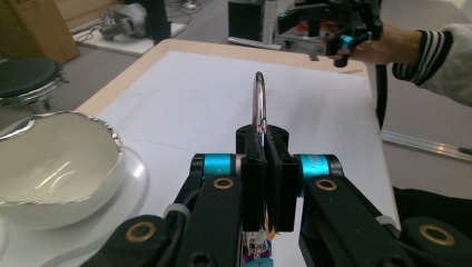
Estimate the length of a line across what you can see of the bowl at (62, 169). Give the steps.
Physical size ≈ 13.3 cm
Edge pixels: (62, 112), (62, 226)
Size in pixels = 226 - 112 = 114 px
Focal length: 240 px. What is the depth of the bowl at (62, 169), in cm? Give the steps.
Distance from the camera = focal length · physical size / size in pixels = 240 · 13.3 / 114 = 28.0 cm
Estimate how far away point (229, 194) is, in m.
0.067
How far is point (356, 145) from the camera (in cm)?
40.1
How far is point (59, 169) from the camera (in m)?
0.304
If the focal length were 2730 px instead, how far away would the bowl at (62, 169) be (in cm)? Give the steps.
Distance from the camera = focal length · physical size / size in pixels = 2730 · 13.3 / 114 = 318.5 cm
